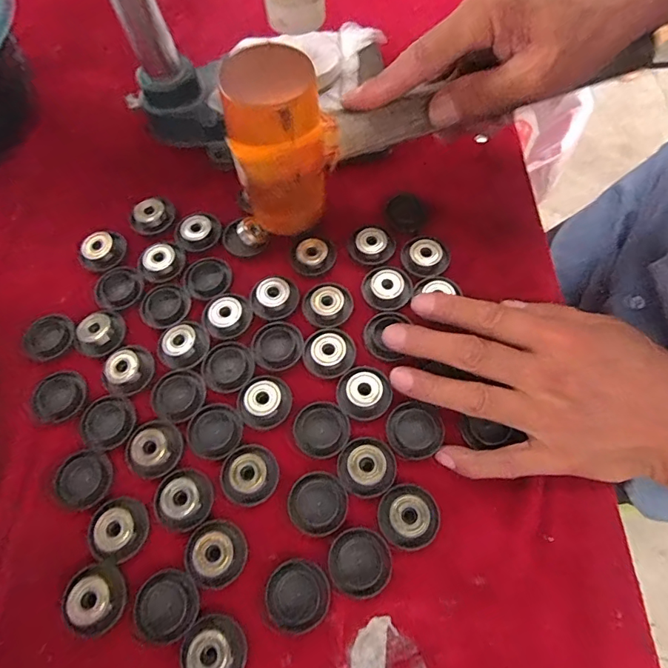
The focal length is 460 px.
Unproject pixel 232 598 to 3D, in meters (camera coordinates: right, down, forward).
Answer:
(-0.054, 0.140, 0.241)

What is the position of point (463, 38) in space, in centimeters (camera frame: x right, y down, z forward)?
(7.1, -16.0, 24.8)

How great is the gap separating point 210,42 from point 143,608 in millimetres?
496

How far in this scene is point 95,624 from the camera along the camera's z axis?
0.761ft

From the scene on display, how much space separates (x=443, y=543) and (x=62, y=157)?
42.0 centimetres

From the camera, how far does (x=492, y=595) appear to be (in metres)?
0.238

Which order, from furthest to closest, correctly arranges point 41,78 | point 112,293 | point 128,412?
1. point 41,78
2. point 112,293
3. point 128,412

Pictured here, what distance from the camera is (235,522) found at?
25.4 cm

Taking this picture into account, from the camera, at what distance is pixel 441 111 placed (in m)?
0.274

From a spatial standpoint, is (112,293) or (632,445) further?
(112,293)

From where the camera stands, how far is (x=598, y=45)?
9.59 inches

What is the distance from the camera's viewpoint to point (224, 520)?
25.5cm

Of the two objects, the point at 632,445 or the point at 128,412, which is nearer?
the point at 632,445

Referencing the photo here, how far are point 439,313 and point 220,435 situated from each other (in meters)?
0.153

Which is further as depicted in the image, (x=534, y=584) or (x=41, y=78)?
(x=41, y=78)

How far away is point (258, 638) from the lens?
23.4 cm

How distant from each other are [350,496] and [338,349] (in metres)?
0.087

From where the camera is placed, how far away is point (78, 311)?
0.321 m

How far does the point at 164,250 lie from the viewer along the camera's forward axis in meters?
0.323

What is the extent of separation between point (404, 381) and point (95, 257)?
0.233 m

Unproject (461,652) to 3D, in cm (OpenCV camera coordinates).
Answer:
(6.4, 16.0, 23.0)

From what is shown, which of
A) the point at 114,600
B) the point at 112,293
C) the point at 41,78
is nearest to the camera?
the point at 114,600

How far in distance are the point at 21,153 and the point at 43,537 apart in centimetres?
30.8
